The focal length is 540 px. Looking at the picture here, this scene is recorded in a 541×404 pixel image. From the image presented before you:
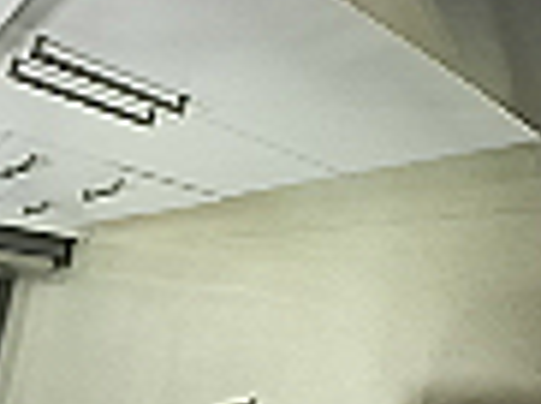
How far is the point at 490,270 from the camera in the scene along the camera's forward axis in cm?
99.0

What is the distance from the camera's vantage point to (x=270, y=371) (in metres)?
1.441

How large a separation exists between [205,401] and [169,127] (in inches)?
36.39

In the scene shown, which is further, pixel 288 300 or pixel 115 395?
pixel 115 395

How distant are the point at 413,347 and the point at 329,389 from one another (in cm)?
26.0

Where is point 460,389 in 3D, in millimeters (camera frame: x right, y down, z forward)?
(359, 357, 981)

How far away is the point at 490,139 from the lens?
89.6 cm

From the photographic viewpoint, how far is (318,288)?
137.1cm

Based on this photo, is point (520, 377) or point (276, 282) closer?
point (520, 377)

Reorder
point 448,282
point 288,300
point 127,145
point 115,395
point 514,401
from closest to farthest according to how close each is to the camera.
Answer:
1. point 514,401
2. point 448,282
3. point 127,145
4. point 288,300
5. point 115,395

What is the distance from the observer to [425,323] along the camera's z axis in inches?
42.60

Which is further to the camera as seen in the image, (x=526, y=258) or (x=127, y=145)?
(x=127, y=145)

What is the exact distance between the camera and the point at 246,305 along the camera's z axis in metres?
1.597

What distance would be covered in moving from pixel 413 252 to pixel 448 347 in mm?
223

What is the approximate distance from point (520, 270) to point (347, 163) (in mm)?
416

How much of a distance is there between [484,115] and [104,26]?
1.846 ft

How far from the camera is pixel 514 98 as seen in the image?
29.02 inches

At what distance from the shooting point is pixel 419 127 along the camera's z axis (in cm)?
89.1

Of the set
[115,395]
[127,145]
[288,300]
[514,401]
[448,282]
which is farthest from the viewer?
[115,395]

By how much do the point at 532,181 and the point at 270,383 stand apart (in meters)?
0.851

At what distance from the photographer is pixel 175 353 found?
1.848 meters

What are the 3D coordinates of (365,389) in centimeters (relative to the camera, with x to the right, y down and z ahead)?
(20.9, 41.2, 116.6)

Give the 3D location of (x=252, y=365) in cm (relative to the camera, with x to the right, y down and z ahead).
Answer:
(-4.5, 45.1, 150.7)
